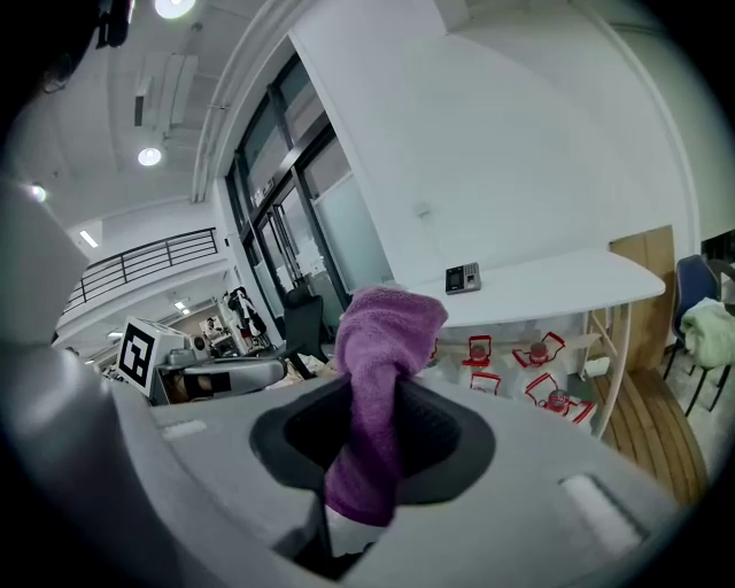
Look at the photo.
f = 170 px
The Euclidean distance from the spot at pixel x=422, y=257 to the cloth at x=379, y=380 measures 120 centimetres.
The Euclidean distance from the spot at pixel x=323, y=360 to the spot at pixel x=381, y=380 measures 127 centimetres.
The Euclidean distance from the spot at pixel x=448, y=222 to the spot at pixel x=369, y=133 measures 91 centimetres.
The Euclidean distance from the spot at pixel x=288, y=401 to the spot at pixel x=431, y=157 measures 131 centimetres.
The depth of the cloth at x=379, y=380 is 9 centimetres.
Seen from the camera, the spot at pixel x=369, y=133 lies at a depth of 105 centimetres.
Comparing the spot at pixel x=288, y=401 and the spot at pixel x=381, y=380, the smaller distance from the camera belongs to the spot at pixel x=288, y=401.
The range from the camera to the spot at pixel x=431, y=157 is 91 centimetres.
